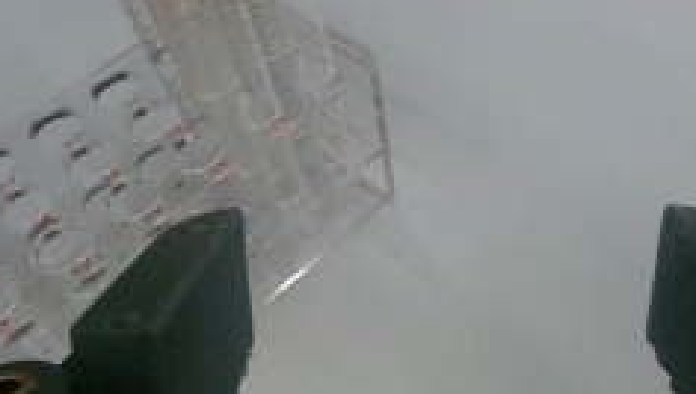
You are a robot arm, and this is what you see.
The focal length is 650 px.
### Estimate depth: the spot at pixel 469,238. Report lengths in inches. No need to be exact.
about 10 inches

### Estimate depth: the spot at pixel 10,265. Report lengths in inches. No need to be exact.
about 7 inches

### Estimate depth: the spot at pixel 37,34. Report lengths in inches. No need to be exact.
about 16 inches

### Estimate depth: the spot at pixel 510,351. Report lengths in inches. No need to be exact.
about 9 inches

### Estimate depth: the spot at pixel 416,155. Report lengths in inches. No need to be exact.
about 11 inches

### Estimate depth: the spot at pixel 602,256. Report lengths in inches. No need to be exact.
about 9 inches

